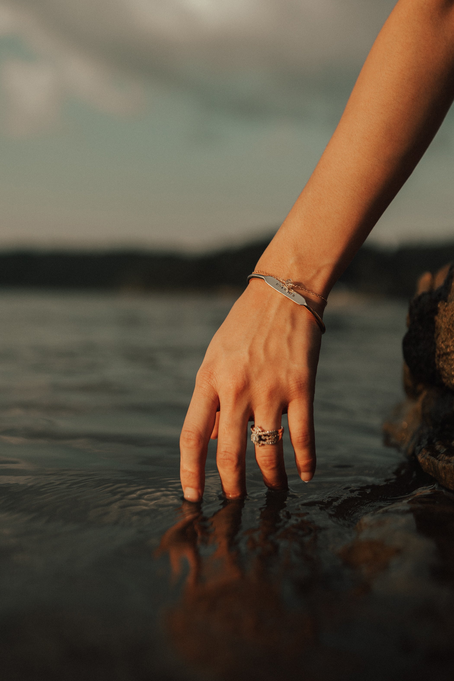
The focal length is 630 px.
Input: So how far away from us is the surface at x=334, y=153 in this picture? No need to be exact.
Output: Depth: 44 cm.
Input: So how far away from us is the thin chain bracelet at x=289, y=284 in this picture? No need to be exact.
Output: Depth: 45 cm.
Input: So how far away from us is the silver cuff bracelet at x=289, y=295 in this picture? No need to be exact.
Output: Depth: 44 cm.
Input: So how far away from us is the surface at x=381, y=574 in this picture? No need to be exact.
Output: Depth: 34 cm.
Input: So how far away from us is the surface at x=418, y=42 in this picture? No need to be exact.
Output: Depth: 42 cm.
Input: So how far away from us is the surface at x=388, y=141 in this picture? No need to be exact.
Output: Depth: 43 cm.
